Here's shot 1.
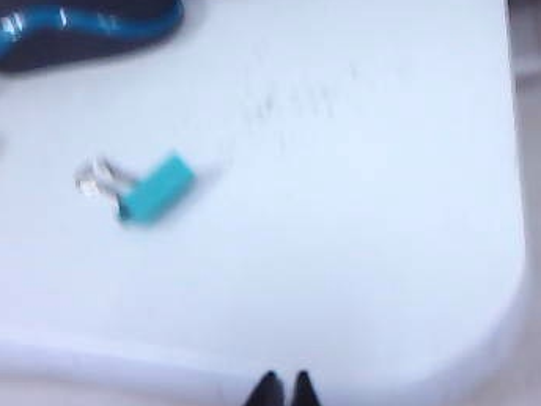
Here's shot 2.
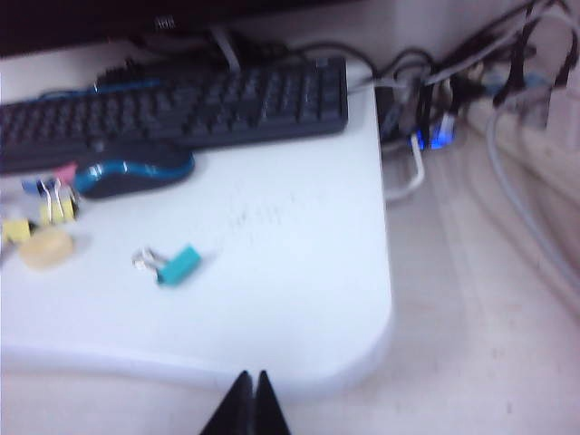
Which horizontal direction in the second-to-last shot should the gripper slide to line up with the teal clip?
left

